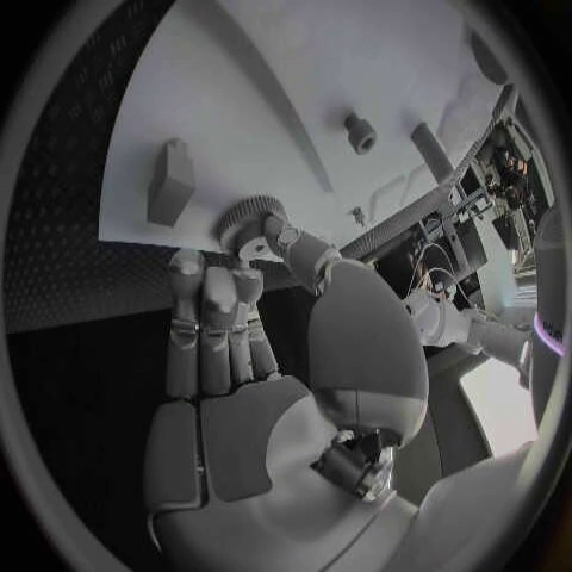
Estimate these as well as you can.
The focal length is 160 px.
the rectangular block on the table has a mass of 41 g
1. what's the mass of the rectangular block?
41 g
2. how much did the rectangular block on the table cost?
can't tell from the photo
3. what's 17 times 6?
17 times 6 is 102.
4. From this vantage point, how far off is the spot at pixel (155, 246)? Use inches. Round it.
approx. 4 inches
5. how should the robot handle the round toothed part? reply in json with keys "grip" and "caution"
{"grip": "pinch it firmly across its sides", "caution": "don't squeeze hard enough to damage the teeth"}
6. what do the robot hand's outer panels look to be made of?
probably plastic
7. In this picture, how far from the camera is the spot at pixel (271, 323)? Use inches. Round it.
approx. 35 inches
